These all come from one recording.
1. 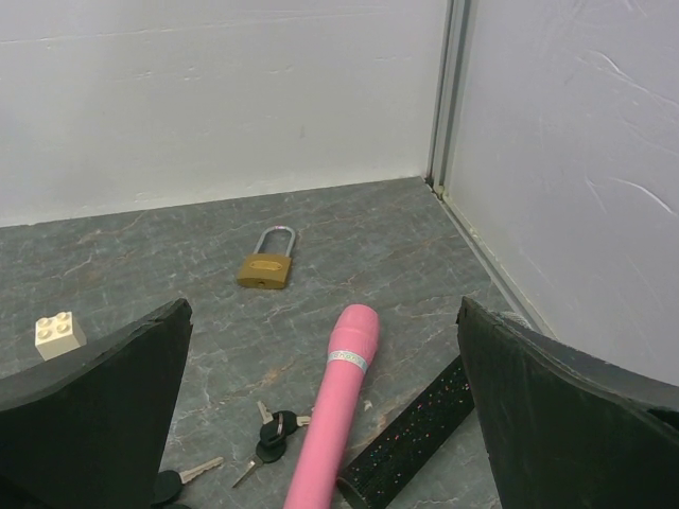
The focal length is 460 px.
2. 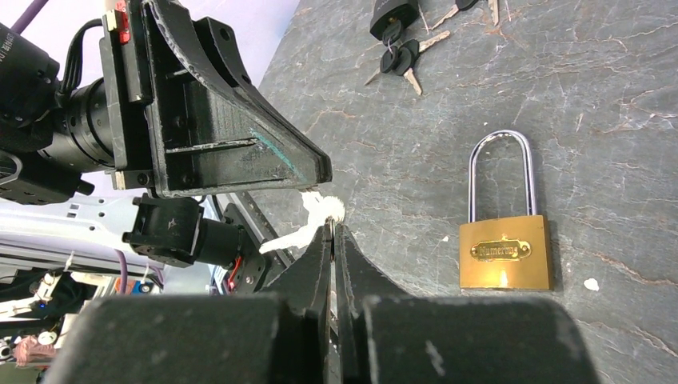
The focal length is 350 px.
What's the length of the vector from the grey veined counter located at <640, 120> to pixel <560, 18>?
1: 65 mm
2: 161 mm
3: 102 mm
3: 102 mm
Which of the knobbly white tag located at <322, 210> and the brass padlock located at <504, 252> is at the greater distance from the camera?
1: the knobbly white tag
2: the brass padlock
2: the brass padlock
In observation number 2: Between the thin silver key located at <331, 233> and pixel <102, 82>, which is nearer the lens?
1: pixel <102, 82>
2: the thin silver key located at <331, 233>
2: the thin silver key located at <331, 233>
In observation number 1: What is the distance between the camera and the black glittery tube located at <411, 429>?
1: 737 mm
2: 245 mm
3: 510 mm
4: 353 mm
4: 353 mm
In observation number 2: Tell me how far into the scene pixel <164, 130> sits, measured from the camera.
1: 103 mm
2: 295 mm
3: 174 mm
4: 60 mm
3: 174 mm
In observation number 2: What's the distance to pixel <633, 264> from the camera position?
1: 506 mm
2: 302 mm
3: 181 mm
3: 181 mm
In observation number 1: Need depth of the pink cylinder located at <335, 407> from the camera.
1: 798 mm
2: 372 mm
2: 372 mm
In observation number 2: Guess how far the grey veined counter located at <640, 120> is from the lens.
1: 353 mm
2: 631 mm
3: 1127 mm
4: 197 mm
4: 197 mm
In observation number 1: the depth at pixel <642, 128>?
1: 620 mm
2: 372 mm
2: 372 mm
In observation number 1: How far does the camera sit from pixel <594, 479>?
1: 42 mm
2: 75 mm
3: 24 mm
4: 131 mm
2: 75 mm
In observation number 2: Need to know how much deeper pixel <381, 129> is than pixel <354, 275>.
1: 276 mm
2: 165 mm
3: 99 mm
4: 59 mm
1: 276 mm
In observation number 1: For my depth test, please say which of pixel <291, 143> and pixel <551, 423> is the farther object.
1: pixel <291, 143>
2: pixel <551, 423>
1: pixel <291, 143>
